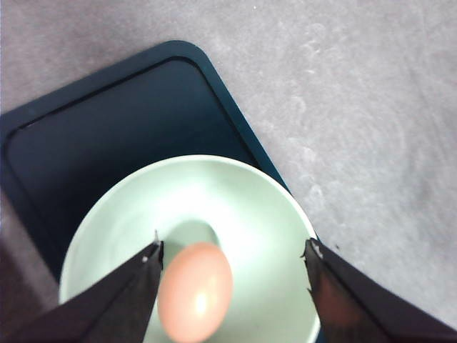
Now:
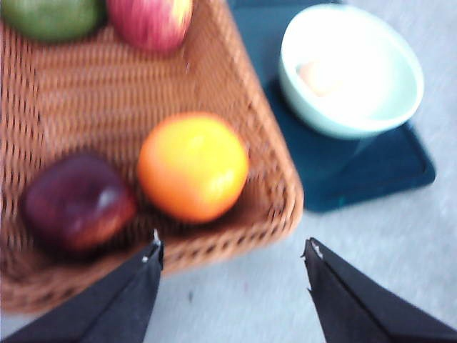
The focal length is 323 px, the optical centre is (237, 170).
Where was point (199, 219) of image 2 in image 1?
out of view
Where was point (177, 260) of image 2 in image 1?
out of view
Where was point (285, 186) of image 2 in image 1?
out of view
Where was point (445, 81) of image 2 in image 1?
[381, 141]
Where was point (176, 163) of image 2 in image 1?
out of view
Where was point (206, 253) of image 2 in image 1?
out of view
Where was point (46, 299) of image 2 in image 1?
out of view
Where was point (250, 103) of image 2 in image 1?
out of view
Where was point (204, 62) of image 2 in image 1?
out of view
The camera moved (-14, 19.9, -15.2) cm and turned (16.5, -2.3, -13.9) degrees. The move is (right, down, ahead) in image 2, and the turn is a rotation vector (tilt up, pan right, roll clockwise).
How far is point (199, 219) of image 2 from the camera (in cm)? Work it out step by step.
Same point in image 1: out of view, so can't triangulate
Depth ≈ 22.0 cm
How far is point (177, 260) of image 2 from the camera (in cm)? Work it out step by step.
Same point in image 1: out of view, so can't triangulate
Depth ≈ 19.2 cm
